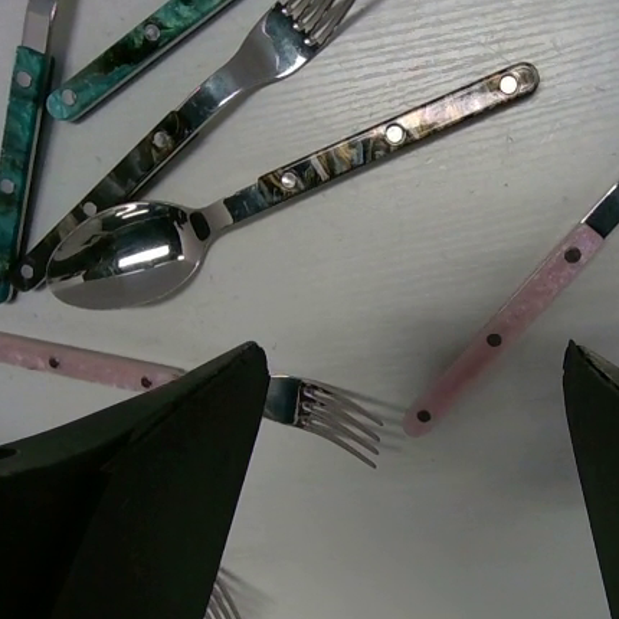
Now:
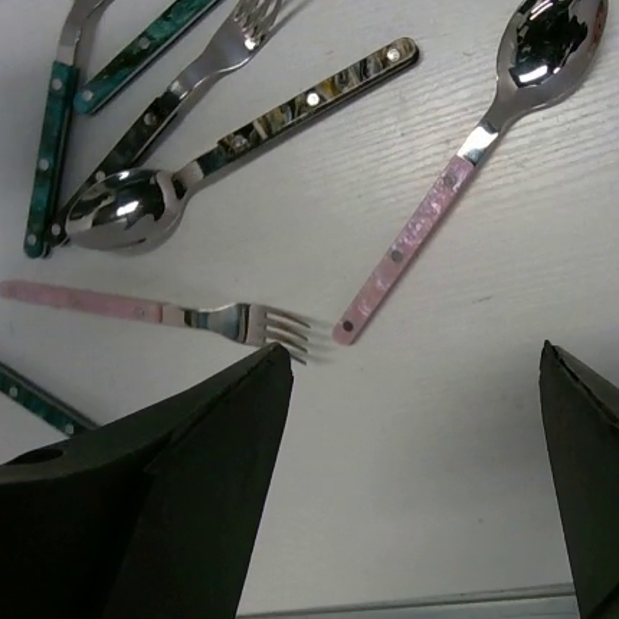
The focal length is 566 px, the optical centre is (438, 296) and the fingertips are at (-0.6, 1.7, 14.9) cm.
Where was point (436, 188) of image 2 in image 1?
[552, 261]
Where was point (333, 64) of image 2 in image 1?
[419, 84]
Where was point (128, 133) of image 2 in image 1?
[130, 155]
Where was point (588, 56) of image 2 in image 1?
out of view
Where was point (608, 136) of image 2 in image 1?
out of view
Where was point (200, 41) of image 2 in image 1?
[232, 35]
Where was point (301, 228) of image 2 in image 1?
[364, 291]
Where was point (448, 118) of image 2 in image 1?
[568, 170]
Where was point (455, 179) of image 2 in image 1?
[579, 253]
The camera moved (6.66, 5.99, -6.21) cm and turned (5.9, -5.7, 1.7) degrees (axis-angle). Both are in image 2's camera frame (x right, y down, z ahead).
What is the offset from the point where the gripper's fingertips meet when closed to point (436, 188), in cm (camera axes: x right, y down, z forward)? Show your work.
In image 1: (552, 261)
Lens distortion: small
With the camera's turn undone = (552, 261) rotated by (-5.9, 5.7, -1.7) degrees = (612, 315)
Parallax in x = 612 - 436 = 176 px
Pixels from centre = 612 - 438 = 174 px
Depth = (focal length * move right - pixels from centre * move ahead) / parallax = (566 * 6.66 - 174 * (-6.21)) / 176 = (3769.56 - (-1080.54)) / 176 = 4850.1 / 176 = 27.6 cm
Right of the camera = (x - centre x) * depth / focal length = (436 - 438) * 27.6 / 566 = -0.1 cm
Down from the camera = (y - centre y) * depth / focal length = (188 - 296) * 27.6 / 566 = -5.3 cm
Offset = (right, down, depth) - fingertips = (-0.1, -5.3, 27.6) - (-0.6, 1.7, 14.9) = (0.5, -7.0, 12.7) cm
Would the fingertips close on that exact spot? no
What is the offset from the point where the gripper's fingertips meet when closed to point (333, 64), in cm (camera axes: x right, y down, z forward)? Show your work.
In image 1: (419, 84)
Lens distortion: small
With the camera's turn undone = (419, 84) rotated by (-5.9, 5.7, -1.7) degrees = (470, 148)
Parallax in x = 470 - 333 = 137 px
Pixels from centre = 470 - 438 = 32 px
Depth = (focal length * move right - pixels from centre * move ahead) / parallax = (566 * 6.66 - 32 * (-6.21)) / 137 = (3769.56 - (-198.72)) / 137 = 3968.28 / 137 = 29.0 cm
Right of the camera = (x - centre x) * depth / focal length = (333 - 438) * 29.0 / 566 = -5.4 cm
Down from the camera = (y - centre y) * depth / focal length = (64 - 296) * 29.0 / 566 = -11.9 cm
Offset = (right, down, depth) - fingertips = (-5.4, -11.9, 29.0) - (-0.6, 1.7, 14.9) = (-4.8, -13.6, 14.1) cm
Would the fingertips close on that exact spot? no
